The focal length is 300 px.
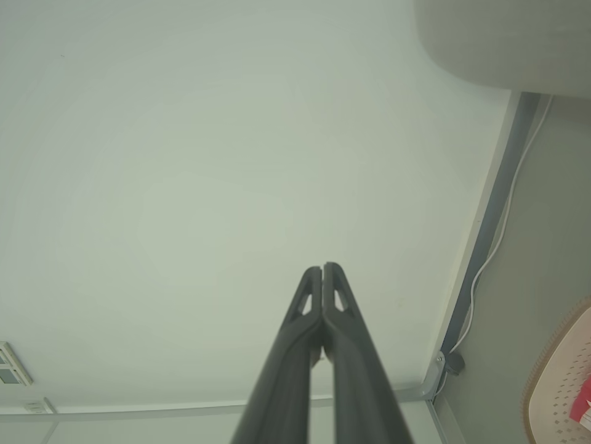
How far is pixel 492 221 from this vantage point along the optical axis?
72.1 centimetres

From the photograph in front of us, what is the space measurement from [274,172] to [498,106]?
1.622 ft

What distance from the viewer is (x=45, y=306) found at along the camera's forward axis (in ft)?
2.521

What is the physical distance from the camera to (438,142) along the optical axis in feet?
2.117

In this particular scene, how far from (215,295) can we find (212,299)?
0.59 inches

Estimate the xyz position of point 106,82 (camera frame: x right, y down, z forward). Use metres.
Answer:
(-0.332, -0.245, 0.571)

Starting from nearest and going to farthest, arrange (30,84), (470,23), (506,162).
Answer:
(470,23), (30,84), (506,162)

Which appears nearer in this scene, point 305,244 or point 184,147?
point 184,147

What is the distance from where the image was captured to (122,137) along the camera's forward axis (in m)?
0.612

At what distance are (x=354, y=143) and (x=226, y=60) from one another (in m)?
0.282

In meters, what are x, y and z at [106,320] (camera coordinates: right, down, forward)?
(-0.488, 0.254, 0.796)

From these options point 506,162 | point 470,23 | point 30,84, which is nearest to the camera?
point 470,23

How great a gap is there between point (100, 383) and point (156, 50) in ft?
2.999

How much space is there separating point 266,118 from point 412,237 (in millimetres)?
442

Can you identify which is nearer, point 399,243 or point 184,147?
point 184,147

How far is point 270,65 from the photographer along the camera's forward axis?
0.574 m

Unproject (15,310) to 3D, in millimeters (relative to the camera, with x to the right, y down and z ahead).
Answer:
(-698, 220, 768)

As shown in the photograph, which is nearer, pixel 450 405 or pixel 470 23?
pixel 470 23

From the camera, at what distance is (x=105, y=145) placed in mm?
616

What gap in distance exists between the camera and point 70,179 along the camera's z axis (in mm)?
639

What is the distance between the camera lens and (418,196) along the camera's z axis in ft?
2.290

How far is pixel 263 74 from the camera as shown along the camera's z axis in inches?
22.77

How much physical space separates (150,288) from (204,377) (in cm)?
35.6
